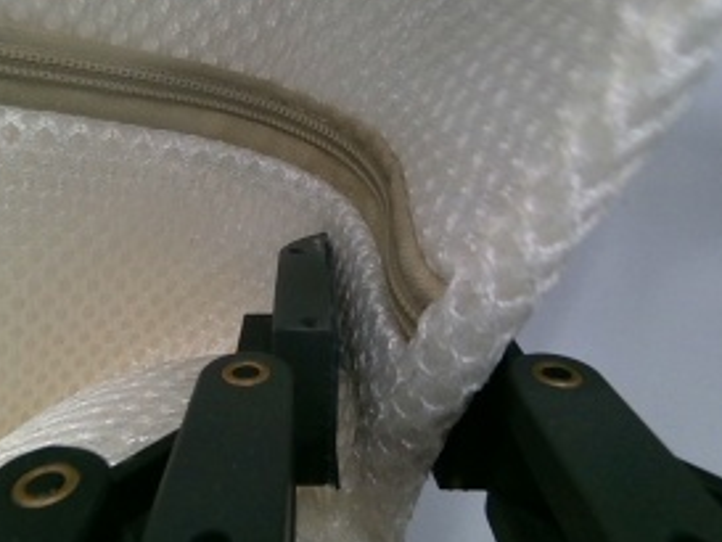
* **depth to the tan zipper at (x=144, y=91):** 14 centimetres
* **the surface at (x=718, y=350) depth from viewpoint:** 20 centimetres
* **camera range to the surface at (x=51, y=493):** 5 centimetres
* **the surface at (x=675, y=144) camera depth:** 24 centimetres
